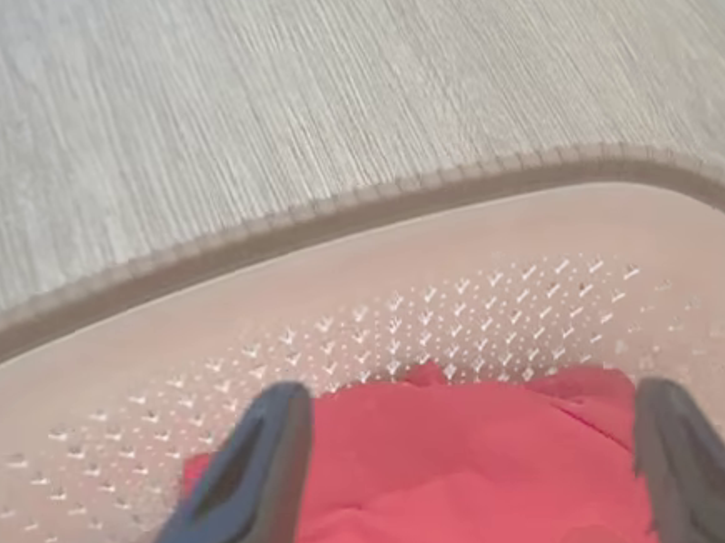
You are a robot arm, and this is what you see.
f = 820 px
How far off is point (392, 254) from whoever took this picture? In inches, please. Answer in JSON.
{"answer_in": 10.5}
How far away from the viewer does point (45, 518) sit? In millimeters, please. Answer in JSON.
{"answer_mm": 280}
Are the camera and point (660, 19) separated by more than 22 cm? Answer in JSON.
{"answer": true}
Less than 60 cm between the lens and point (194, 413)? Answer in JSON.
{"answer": true}
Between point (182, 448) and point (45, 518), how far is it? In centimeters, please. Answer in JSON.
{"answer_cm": 5.0}
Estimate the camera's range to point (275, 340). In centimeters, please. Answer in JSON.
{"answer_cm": 28.1}
